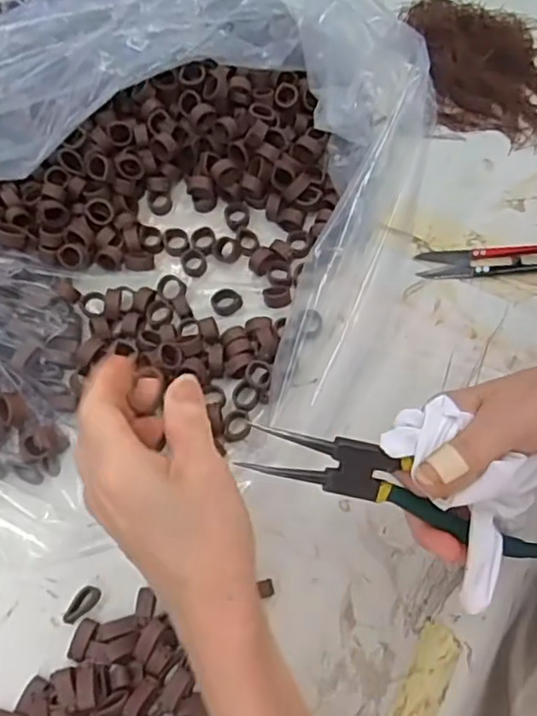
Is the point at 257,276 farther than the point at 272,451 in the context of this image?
Yes

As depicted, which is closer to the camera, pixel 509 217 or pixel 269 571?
pixel 269 571

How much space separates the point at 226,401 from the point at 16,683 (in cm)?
20.2

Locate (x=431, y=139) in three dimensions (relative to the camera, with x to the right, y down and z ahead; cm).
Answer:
(12.5, -16.5, 50.2)

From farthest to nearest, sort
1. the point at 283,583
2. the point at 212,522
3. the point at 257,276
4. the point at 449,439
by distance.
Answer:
1. the point at 257,276
2. the point at 283,583
3. the point at 449,439
4. the point at 212,522

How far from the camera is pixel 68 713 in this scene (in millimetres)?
334

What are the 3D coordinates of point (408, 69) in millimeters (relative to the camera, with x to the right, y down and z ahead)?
(93, -188, 440)

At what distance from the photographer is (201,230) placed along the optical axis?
0.48 meters

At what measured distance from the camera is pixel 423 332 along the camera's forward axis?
1.427 feet

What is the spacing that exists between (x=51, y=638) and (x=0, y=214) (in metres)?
0.29

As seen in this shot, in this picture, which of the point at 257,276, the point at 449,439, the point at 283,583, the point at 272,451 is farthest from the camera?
the point at 257,276

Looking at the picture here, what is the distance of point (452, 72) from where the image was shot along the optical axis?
51.0 cm

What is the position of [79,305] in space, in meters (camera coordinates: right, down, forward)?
(-0.125, -0.034, 0.449)

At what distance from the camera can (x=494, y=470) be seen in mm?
289

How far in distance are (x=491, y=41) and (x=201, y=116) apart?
0.764 feet

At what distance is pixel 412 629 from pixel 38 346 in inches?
11.42

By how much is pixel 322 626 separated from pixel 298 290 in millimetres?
217

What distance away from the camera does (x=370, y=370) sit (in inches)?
16.66

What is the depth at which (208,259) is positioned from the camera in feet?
1.54

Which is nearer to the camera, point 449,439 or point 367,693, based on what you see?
point 449,439

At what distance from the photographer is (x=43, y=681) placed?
1.154ft

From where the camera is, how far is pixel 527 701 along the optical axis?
1.198ft

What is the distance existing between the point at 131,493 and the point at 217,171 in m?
0.28
